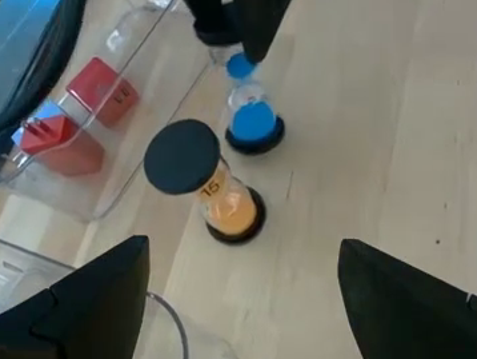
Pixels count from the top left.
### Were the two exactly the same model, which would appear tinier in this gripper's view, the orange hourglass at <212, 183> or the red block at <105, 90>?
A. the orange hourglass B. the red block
B.

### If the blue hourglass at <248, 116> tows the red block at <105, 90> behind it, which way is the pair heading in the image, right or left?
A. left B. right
B.

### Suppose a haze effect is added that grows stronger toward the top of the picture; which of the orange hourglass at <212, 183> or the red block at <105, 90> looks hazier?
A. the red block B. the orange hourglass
A.

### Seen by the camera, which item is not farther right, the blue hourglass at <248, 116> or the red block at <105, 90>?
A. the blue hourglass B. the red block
B.

